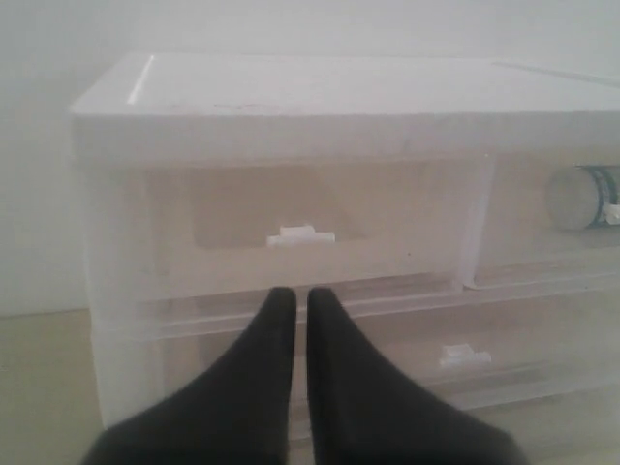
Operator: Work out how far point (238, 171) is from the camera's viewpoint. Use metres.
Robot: 0.202
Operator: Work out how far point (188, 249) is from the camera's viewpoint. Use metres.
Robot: 0.212
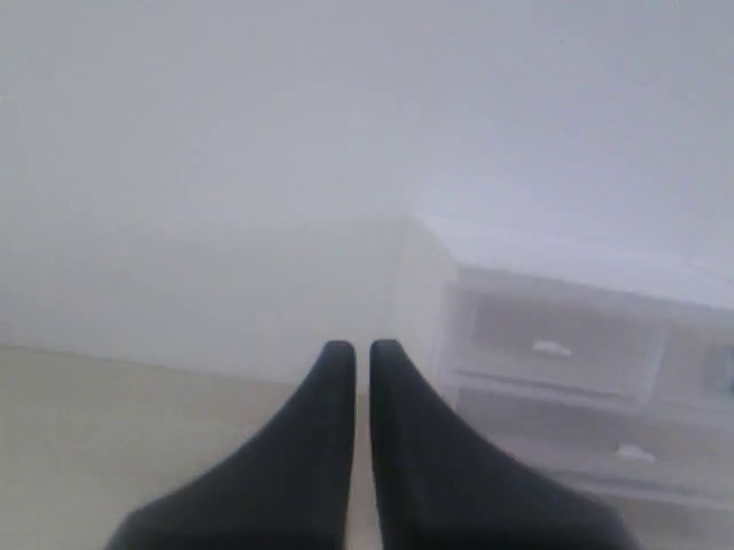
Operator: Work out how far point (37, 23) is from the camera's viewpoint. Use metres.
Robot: 0.601
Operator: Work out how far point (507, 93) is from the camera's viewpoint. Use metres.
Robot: 0.637
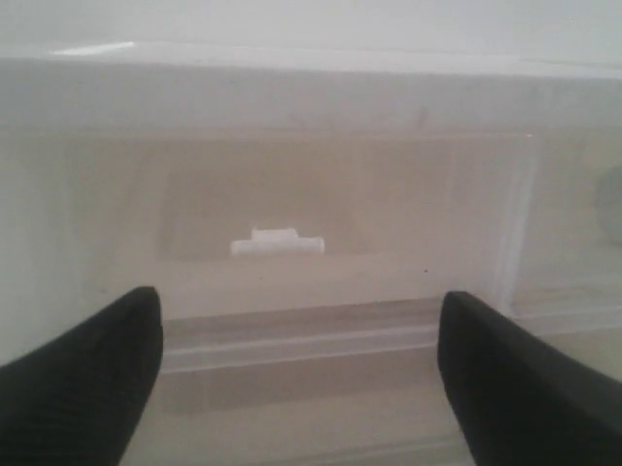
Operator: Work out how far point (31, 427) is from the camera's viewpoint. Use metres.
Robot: 0.061
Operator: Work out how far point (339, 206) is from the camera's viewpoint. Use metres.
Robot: 0.168
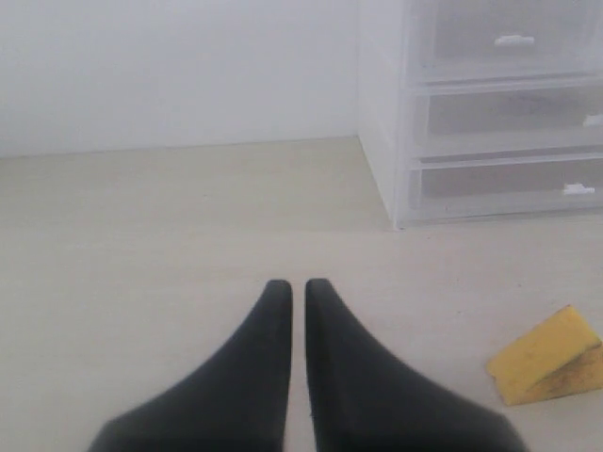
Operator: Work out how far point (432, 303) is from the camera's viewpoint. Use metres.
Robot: 0.385
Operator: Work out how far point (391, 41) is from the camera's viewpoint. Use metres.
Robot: 0.428
